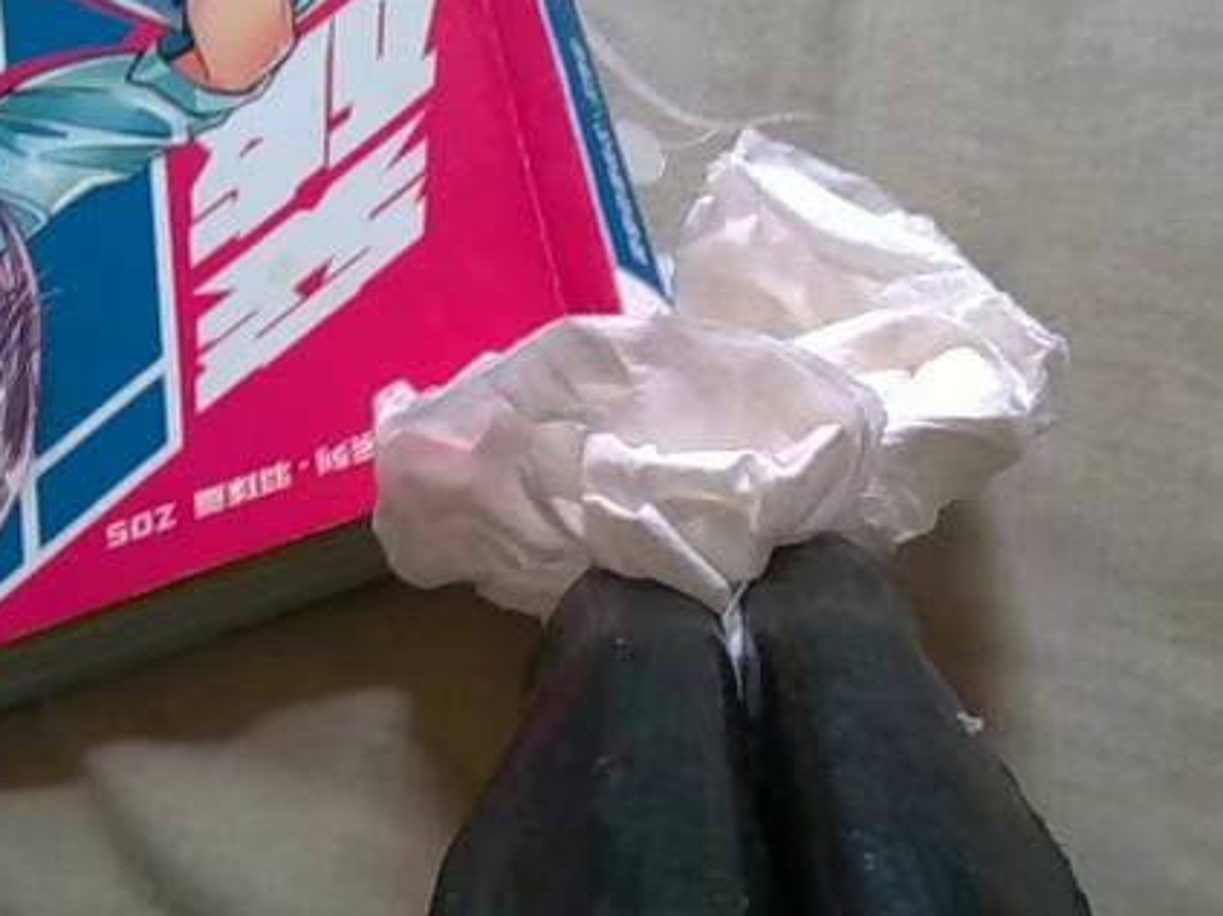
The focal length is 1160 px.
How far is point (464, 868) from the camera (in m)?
0.073
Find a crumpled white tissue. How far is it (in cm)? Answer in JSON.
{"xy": [704, 417], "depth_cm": 10.2}
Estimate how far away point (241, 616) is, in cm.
12.3
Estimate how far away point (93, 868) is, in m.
0.123
